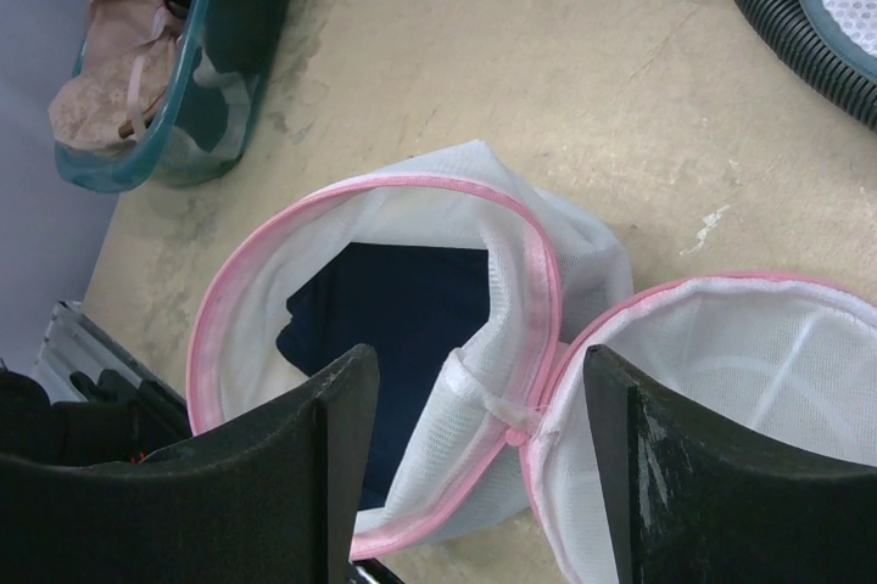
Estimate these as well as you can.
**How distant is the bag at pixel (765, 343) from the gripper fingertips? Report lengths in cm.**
around 13.5 cm

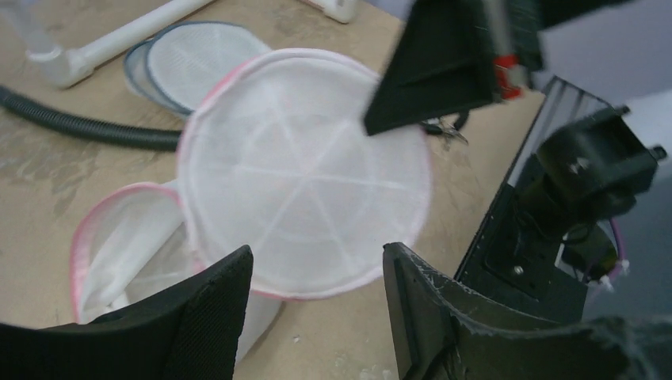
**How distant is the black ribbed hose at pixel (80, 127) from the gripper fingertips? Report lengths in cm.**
around 36.4 cm

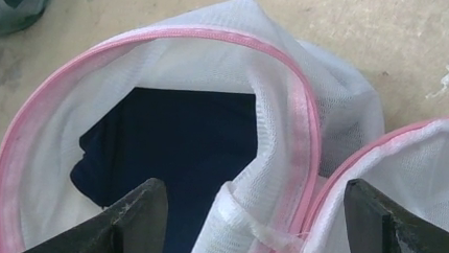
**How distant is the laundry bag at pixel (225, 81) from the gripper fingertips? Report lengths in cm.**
around 7.4 cm

